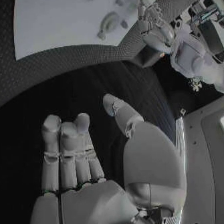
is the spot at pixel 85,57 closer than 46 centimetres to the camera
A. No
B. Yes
B
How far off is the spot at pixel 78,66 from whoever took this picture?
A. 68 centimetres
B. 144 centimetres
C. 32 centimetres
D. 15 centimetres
C
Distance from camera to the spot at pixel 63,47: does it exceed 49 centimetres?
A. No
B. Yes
A
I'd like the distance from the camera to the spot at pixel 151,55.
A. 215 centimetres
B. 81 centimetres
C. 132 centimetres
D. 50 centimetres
C
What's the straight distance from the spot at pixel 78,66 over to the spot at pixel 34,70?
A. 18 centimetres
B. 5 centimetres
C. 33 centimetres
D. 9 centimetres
A
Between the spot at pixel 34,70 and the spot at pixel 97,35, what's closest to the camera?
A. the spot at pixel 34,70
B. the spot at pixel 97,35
A
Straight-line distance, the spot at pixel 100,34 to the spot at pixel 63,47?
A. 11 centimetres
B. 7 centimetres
A
